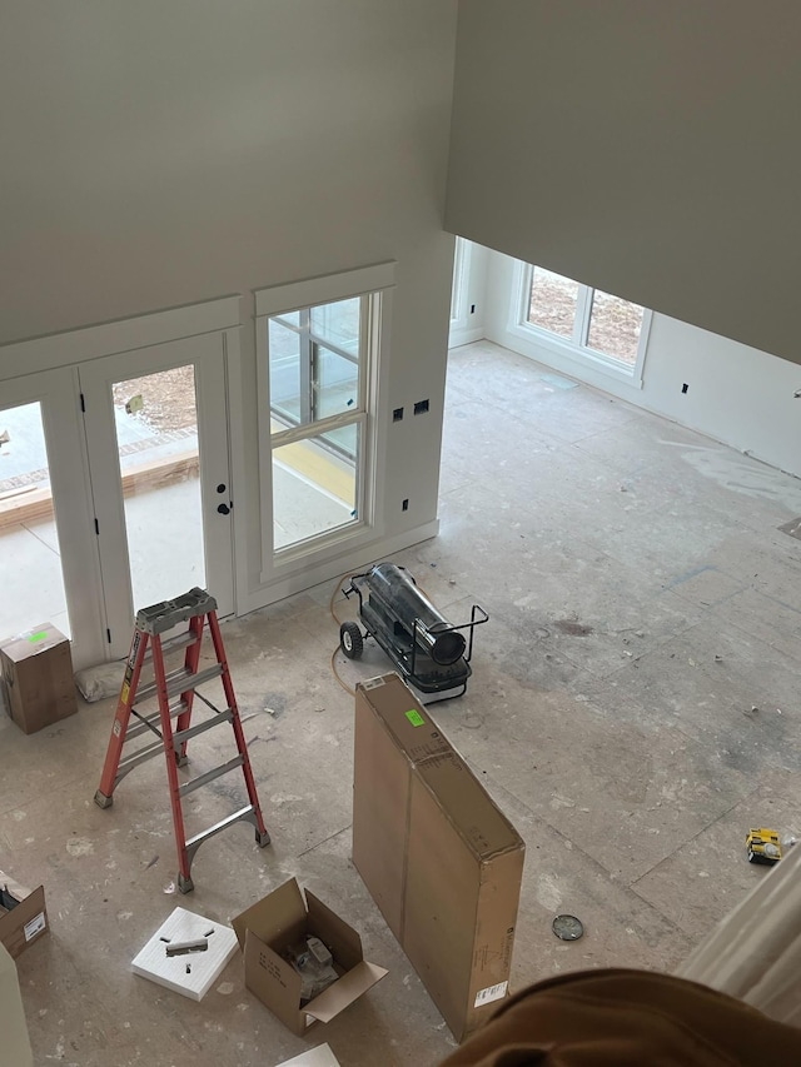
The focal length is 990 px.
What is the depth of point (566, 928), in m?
4.500
